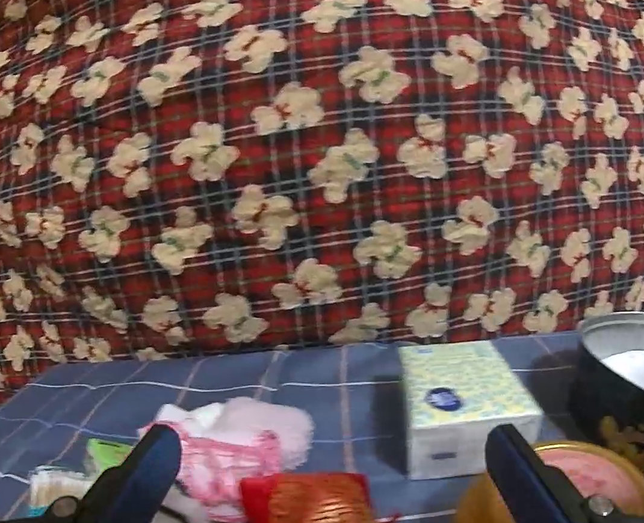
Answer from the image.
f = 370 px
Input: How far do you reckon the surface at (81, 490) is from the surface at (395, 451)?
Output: 0.237 m
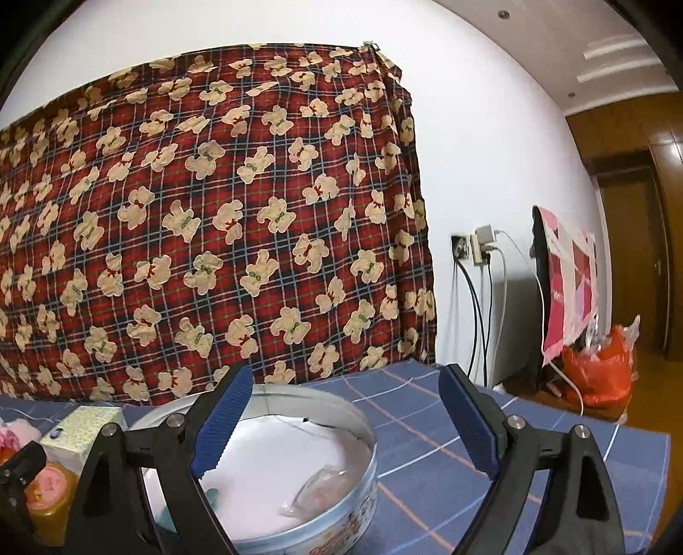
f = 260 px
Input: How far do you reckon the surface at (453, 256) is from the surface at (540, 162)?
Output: 0.970 m
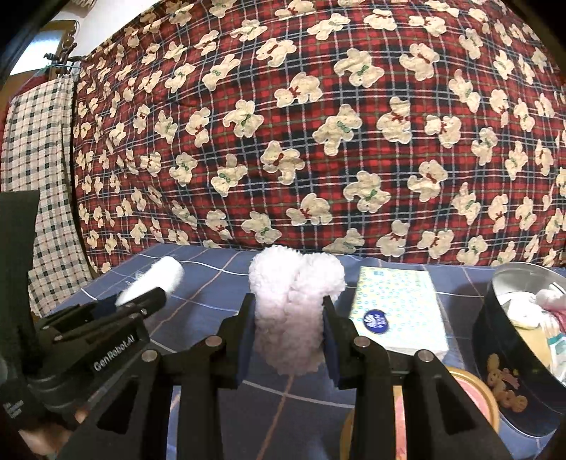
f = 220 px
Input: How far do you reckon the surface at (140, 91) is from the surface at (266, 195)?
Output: 0.430 m
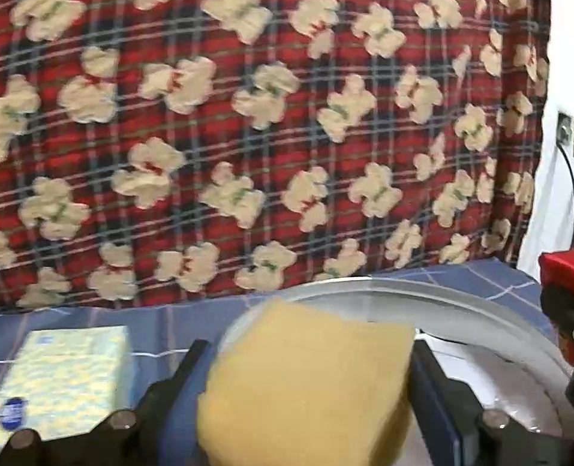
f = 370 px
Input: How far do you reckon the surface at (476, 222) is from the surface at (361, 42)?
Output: 0.353 m
